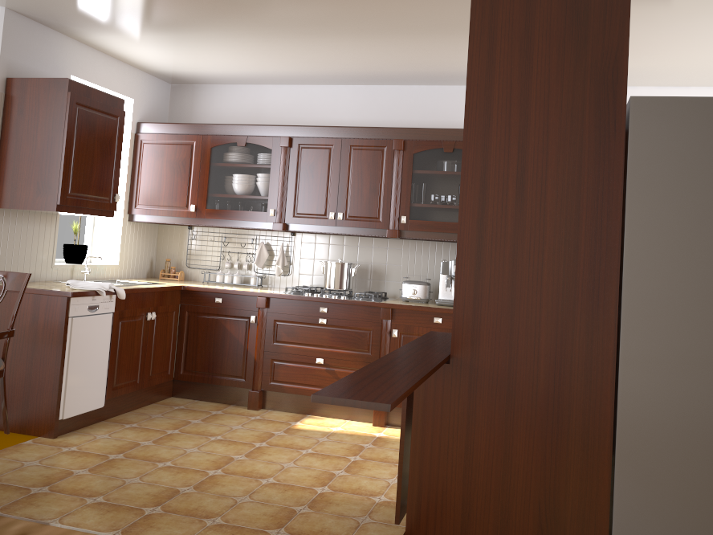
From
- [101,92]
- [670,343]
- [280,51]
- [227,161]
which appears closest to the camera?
[670,343]

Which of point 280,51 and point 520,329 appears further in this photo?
point 280,51

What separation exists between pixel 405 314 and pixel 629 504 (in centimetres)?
247

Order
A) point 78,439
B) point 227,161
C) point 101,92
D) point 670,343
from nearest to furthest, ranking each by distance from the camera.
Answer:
point 670,343
point 78,439
point 101,92
point 227,161

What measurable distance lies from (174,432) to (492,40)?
9.85 feet

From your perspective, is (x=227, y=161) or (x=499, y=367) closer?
(x=499, y=367)

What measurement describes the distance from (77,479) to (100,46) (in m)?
2.92

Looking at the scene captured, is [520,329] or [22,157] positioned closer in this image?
[520,329]

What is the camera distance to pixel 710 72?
4.44 m

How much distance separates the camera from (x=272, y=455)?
4.02 meters

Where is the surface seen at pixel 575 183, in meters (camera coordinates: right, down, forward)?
(0.77, -0.30, 2.47)

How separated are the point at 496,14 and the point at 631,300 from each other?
3.71 feet

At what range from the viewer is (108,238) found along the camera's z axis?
5.48 m

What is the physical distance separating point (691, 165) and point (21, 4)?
3705 millimetres

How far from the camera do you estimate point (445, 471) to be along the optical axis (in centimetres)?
261

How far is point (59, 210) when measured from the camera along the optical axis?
4.11m

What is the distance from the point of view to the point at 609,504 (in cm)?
246

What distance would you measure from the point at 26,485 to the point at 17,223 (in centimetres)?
176

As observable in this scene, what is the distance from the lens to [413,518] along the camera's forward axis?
104 inches

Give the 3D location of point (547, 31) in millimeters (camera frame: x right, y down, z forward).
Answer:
(694, -851, 2492)

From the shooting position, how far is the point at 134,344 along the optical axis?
4728 millimetres

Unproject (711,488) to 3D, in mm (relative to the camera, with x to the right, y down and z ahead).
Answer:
(1158, 717, 2370)

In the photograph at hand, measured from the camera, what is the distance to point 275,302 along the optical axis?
504 centimetres
